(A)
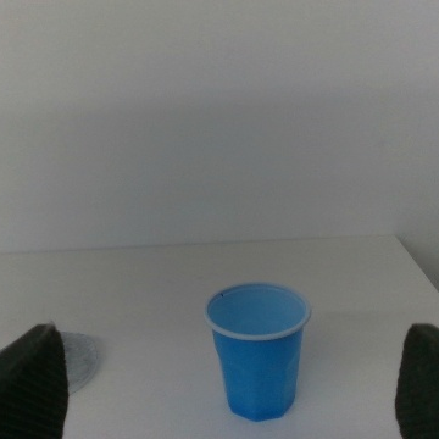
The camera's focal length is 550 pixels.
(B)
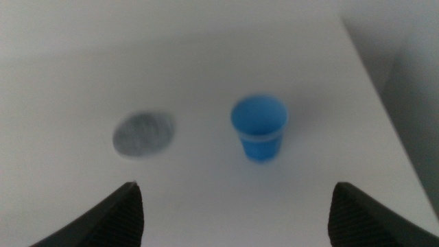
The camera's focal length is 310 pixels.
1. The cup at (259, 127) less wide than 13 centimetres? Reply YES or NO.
YES
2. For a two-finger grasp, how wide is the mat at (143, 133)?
9.6 centimetres wide.
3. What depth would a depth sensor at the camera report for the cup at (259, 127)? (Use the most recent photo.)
Its depth is about 40.7 centimetres.
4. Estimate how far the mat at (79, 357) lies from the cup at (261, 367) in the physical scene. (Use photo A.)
Somewhere around 16.8 centimetres.
